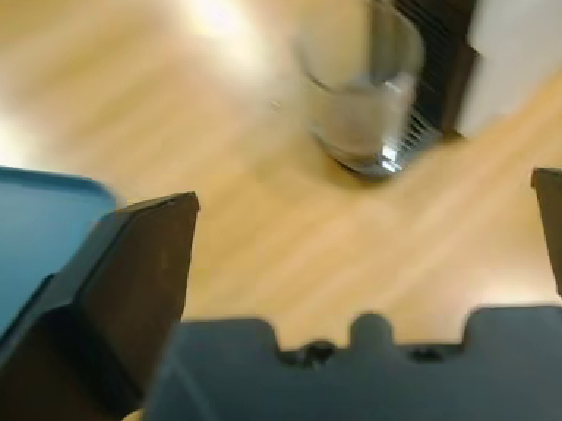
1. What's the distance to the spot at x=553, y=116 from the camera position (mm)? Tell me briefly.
The depth is 335 mm.
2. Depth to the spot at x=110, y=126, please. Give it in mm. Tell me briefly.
I'd estimate 390 mm.
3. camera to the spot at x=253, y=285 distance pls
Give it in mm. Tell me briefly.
About 318 mm from the camera.
